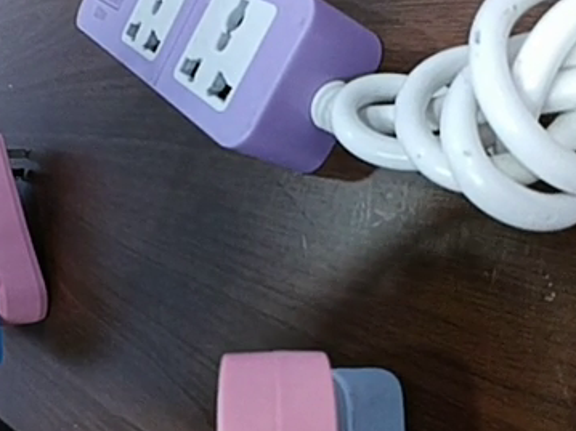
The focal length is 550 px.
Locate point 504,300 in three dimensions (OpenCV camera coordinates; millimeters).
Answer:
(50, 19, 119)

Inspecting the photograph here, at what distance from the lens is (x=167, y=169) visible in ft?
0.72

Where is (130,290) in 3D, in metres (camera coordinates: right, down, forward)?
(-0.067, 0.031, 0.223)

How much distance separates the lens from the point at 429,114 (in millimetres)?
104

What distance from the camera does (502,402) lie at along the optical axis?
114 mm

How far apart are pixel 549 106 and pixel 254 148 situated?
0.08 meters

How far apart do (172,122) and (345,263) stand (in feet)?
0.35

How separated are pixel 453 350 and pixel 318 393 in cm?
6.4

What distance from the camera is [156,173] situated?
0.22 m

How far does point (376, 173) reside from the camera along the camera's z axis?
0.15 metres

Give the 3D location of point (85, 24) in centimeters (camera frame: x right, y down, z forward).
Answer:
(-9.2, -9.0, 23.1)

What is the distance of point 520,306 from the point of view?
11.6 cm

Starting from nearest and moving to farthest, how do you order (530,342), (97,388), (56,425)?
(530,342) → (97,388) → (56,425)

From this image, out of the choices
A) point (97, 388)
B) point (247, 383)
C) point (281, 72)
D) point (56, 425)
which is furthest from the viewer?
point (56, 425)

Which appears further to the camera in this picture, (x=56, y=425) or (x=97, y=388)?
(x=56, y=425)

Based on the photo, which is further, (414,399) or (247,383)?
(414,399)

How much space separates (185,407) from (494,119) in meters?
0.15

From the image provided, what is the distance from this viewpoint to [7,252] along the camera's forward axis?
0.27 meters

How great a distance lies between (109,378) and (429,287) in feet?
0.52

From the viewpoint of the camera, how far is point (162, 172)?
0.22 m

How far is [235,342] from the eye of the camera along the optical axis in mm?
176

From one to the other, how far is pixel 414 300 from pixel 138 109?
163 mm

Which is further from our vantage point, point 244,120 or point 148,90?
point 148,90
